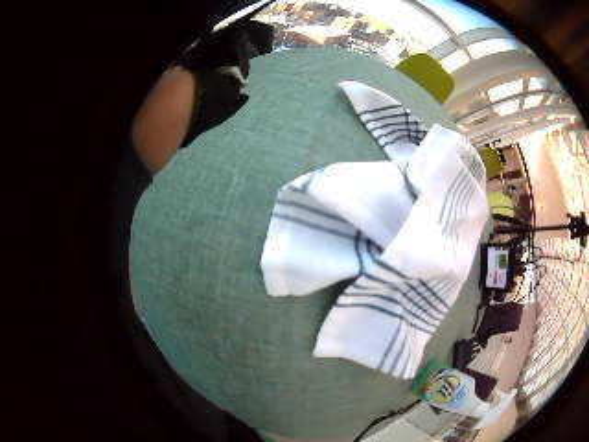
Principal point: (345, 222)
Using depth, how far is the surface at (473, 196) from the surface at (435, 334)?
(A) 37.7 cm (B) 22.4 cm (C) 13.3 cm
B
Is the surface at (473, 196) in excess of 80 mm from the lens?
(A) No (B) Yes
B
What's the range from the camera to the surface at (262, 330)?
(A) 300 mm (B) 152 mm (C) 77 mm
C
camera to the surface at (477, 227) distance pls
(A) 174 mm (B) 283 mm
A
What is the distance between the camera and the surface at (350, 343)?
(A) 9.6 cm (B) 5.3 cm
A
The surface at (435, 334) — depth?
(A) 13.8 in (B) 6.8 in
B
